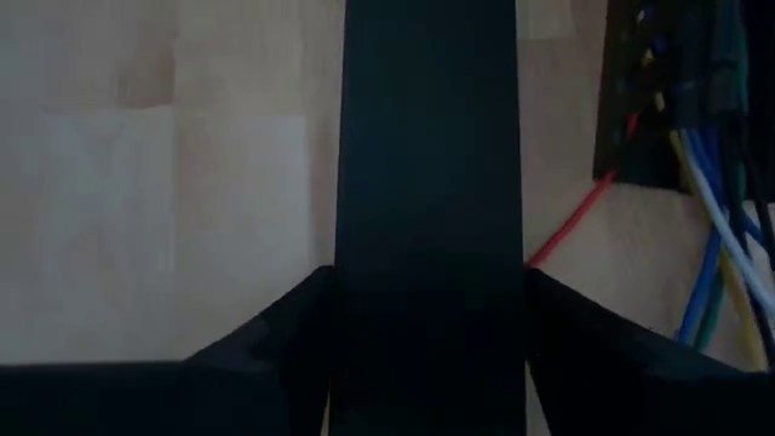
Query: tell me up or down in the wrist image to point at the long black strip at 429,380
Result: Down.
